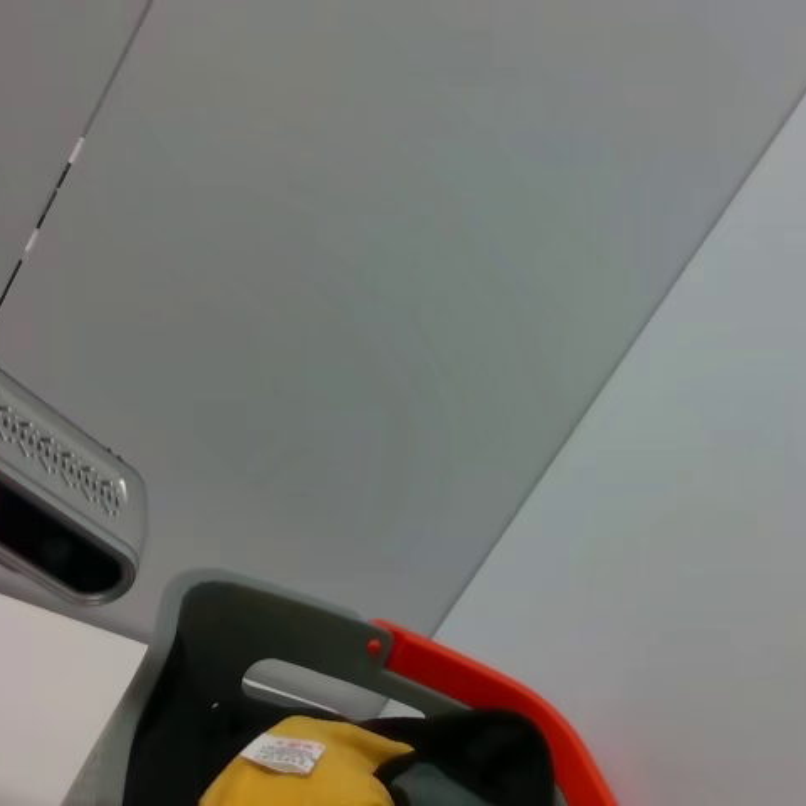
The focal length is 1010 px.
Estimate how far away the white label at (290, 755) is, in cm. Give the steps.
Real size ~ 3.3 cm
Edge pixels: (246, 748), (317, 760)
Size in the image = sqrt((317 - 246)**2 + (760 - 748)**2) = 72 px
Distance = focal length * real size / size in the image = 1010 * 3.3 / 72 = 46.3 cm
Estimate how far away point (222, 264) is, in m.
0.664
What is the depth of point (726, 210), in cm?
73.3
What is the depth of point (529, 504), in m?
0.793
